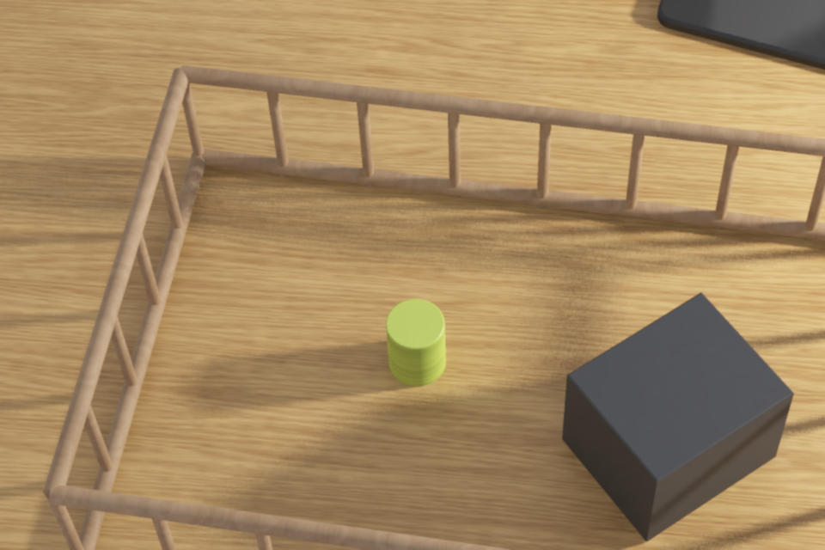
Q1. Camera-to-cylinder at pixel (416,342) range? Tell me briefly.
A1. Roughly 36.1 in.

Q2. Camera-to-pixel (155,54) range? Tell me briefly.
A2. Roughly 42.4 in.

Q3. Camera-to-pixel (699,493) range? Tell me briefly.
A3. Roughly 35.0 in.

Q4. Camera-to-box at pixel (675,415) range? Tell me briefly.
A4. Roughly 33.9 in.

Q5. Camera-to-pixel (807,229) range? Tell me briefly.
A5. Roughly 38.7 in.

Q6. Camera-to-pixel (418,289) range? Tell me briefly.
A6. Roughly 38.6 in.

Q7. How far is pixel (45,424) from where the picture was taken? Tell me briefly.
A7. Pixel (45,424) sits about 37.2 in away.

